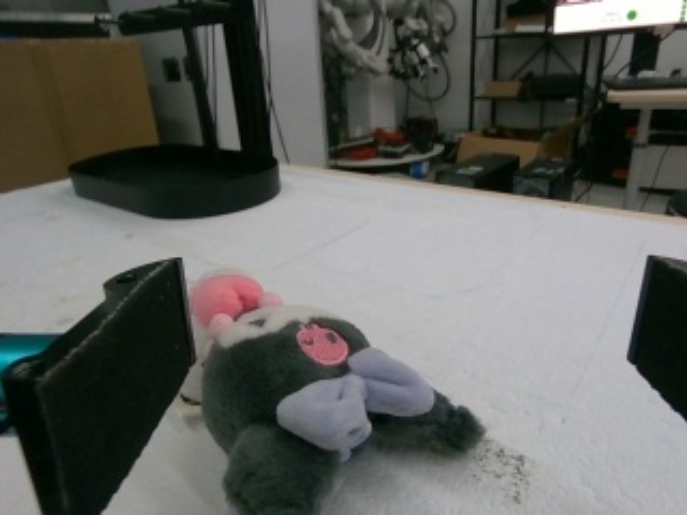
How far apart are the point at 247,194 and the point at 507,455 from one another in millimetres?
355

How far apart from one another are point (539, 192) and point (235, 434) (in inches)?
66.64

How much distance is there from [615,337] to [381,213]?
9.29 inches

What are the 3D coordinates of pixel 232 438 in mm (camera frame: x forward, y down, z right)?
(144, 56, -34)

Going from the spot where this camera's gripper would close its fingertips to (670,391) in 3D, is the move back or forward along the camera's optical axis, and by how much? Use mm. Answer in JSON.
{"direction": "back", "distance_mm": 28}

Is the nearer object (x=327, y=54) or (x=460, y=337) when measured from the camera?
(x=460, y=337)

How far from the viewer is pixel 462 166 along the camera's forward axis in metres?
1.760

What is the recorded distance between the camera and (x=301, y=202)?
0.473 meters

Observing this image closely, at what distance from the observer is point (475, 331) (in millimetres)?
240

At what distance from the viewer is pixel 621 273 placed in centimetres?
28.3

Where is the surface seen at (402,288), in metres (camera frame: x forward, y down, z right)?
(0.288, 0.019, 0.037)

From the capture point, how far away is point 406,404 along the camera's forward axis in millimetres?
146

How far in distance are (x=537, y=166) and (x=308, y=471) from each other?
1858 millimetres

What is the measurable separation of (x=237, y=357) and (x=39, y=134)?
2.080m

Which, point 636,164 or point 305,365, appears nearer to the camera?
point 305,365

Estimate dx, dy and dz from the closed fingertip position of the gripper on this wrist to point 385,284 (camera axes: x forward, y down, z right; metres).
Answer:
(0.184, 0.011, 0.014)

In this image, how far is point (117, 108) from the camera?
197.2 centimetres

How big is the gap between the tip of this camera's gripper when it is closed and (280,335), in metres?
0.055

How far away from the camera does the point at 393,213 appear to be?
42.0cm

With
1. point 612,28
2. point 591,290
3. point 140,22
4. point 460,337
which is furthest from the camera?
point 612,28

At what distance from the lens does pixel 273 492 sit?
119 mm

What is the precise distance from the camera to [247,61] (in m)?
1.436

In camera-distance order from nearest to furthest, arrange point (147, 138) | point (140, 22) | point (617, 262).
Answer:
1. point (617, 262)
2. point (140, 22)
3. point (147, 138)

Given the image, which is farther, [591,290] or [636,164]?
[636,164]

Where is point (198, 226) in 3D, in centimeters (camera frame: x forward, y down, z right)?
(42.5, -2.8, -13.0)

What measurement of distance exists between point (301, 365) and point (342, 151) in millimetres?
2899

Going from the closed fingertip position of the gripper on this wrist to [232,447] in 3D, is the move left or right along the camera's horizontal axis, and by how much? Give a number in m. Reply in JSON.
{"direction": "left", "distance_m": 0.045}
